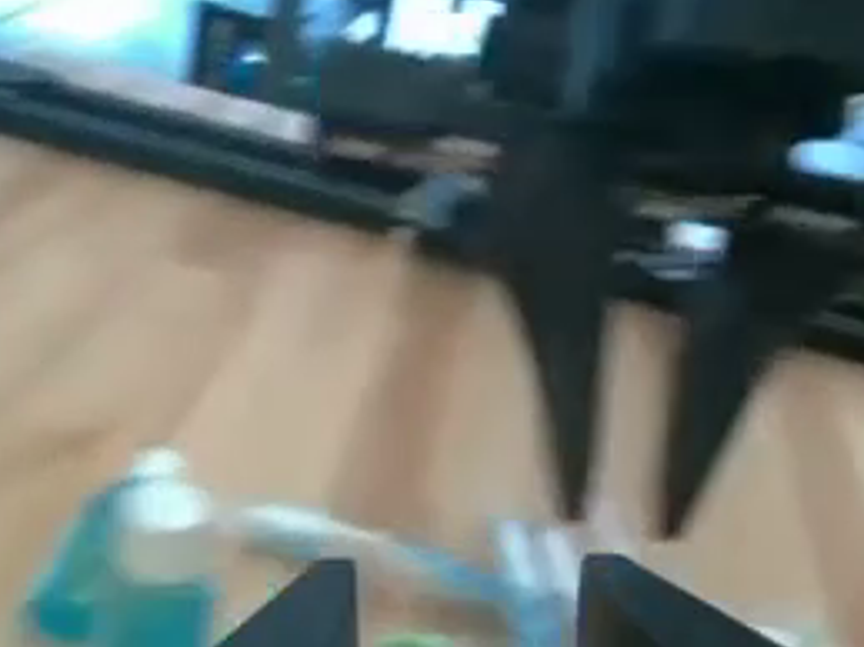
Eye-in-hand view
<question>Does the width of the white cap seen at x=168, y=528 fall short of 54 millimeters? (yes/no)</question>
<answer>Yes</answer>
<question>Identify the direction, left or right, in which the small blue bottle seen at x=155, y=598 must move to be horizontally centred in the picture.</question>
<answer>Right</answer>
